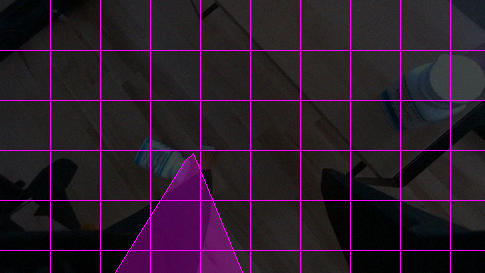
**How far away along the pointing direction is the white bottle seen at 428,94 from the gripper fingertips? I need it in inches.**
Roughly 3.9 in

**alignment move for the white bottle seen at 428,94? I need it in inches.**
5.3 in to the right and 0.8 in up

